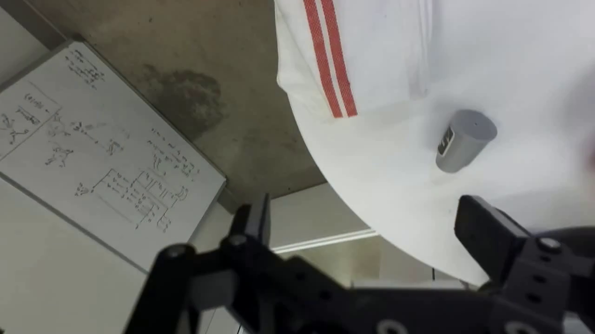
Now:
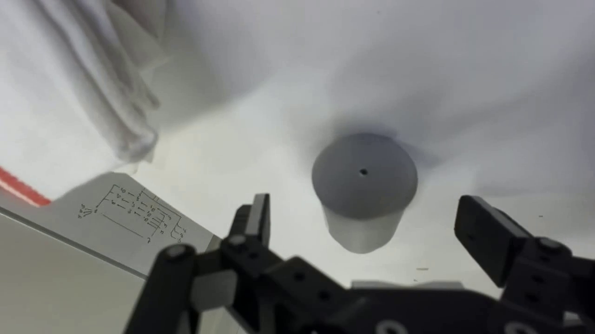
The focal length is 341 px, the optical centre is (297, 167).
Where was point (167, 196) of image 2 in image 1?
[318, 142]
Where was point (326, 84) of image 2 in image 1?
[466, 83]
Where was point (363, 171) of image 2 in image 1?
[476, 122]
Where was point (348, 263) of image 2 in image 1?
[413, 197]
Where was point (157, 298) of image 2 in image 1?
on the gripper
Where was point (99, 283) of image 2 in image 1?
[86, 261]
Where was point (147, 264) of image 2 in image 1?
[132, 248]
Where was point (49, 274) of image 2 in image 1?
[40, 247]
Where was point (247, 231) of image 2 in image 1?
on the gripper
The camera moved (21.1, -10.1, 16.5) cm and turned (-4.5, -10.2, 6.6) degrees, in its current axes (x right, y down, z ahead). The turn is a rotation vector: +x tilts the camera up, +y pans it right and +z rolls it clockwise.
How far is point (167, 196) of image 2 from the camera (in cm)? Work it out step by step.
In image 1: (318, 142)
Lens distortion: small
Without the rotation = (318, 142) rotated by (4.5, 10.2, -6.6) degrees = (376, 108)
Disparity in x = 376 - 167 = 209 px
Pixels from centre = 376 - 297 = 79 px
Depth = (focal length · move right - pixels from centre · move ahead) / disparity = (341 · 21.1 - 79 · 16.5) / 209 = (7195.1 - 1303.5) / 209 = 5891.6 / 209 = 28.2 cm
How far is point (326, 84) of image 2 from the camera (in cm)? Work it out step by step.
In image 1: (466, 83)
Lens distortion: small
Without the rotation = (466, 83) rotated by (4.5, 10.2, -6.6) degrees = (541, 17)
Disparity in x = 541 - 326 = 215 px
Pixels from centre = 541 - 297 = 244 px
Depth = (focal length · move right - pixels from centre · move ahead) / disparity = (341 · 21.1 - 244 · 16.5) / 215 = (7195.1 - 4026) / 215 = 3169.1 / 215 = 14.7 cm
